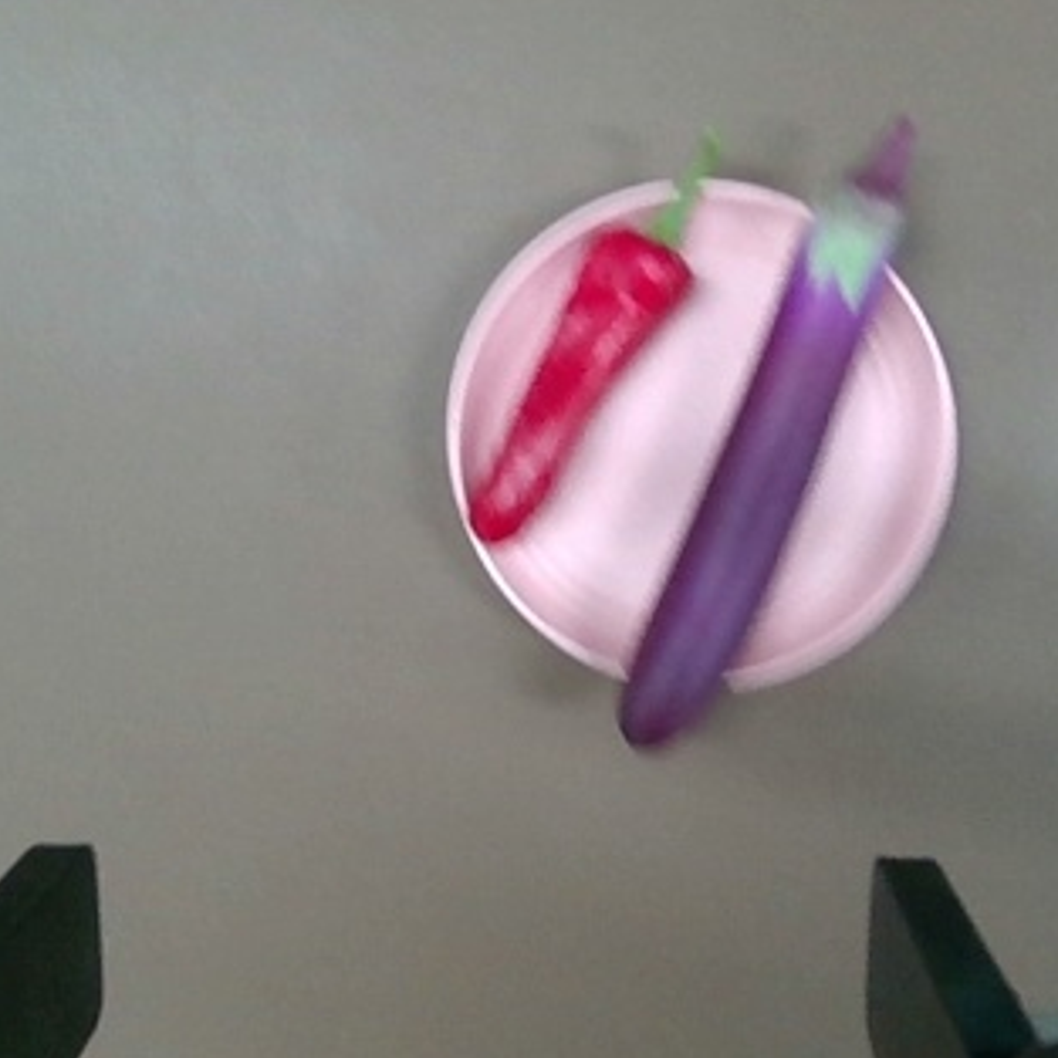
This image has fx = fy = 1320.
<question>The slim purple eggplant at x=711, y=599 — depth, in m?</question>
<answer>approximately 0.492 metres</answer>
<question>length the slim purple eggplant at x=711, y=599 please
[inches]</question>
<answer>approximately 10.6 inches</answer>
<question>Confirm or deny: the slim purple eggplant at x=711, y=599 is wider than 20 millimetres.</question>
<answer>yes</answer>
